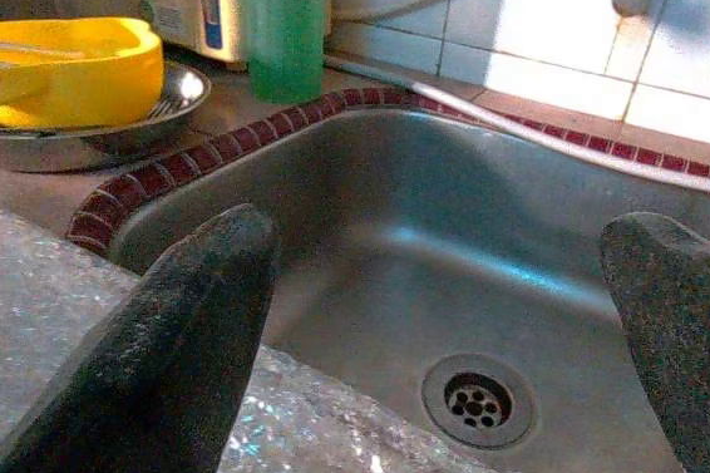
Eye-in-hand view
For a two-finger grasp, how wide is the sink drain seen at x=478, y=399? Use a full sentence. To fit around the sink drain seen at x=478, y=399, the fingers should spread 8.2 centimetres.
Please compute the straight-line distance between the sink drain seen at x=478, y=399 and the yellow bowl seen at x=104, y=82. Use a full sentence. The estimated distance from the yellow bowl seen at x=104, y=82 to the sink drain seen at x=478, y=399 is 32.3 centimetres.
